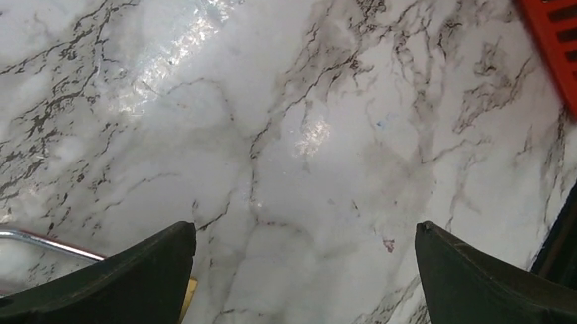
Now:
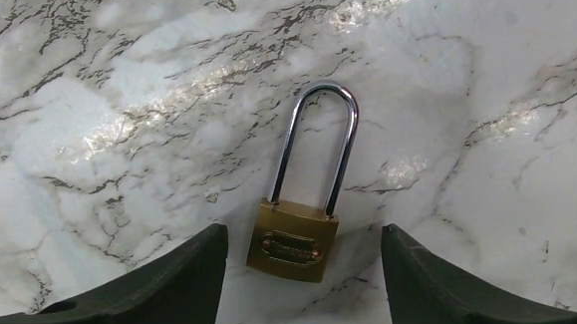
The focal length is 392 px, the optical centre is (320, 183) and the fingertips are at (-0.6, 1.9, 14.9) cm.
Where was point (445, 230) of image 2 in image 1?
[274, 231]
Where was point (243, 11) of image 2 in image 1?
out of view
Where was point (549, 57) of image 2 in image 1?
[277, 68]
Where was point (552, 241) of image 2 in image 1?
[355, 198]
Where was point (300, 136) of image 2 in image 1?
[103, 216]
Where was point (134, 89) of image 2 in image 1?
out of view
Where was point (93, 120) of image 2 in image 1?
out of view
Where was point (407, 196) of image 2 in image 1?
[228, 220]
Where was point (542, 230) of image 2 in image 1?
[344, 194]
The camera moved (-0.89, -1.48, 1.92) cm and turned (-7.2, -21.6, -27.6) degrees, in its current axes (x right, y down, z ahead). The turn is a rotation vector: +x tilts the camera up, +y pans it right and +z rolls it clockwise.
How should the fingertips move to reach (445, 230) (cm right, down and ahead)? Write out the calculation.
In image 1: (274, 231)
Lens distortion: small
Without the rotation = (274, 231) rotated by (7.2, 21.6, 27.6) degrees = (413, 192)
Parallax in y = 192 - 230 = -38 px
Pixels from centre = 192 - 183 = 9 px
Depth = (focal length * move down - pixels from centre * move ahead) / parallax = (392 * (-1.48) - 9 * 1.92) / (-38) = (-580.16 - 17.28) / (-38) = -597.44 / (-38) = 15.7 cm
Right of the camera = (x - centre x) * depth / focal length = (445 - 320) * 15.7 / 392 = 5.0 cm
Down from the camera = (y - centre y) * depth / focal length = (230 - 183) * 15.7 / 392 = 1.9 cm
Offset = (right, down, depth) - fingertips = (5.0, 1.9, 15.7) - (-0.6, 1.9, 14.9) = (5.6, 0.0, 0.8) cm
Is that point where the fingertips would close? no
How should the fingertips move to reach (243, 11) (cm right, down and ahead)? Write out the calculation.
In image 1: out of view, so can't triangulate
Depth ~ 13.3 cm
Right of the camera = (x - centre x) * depth / focal length = (243 - 320) * 13.3 / 392 = -2.6 cm
Down from the camera = (y - centre y) * depth / focal length = (11 - 183) * 13.3 / 392 = -5.8 cm
Offset = (right, down, depth) - fingertips = (-2.6, -5.8, 13.3) - (-0.6, 1.9, 14.9) = (-2.0, -7.7, -1.6) cm
Is that point where the fingertips would close? no
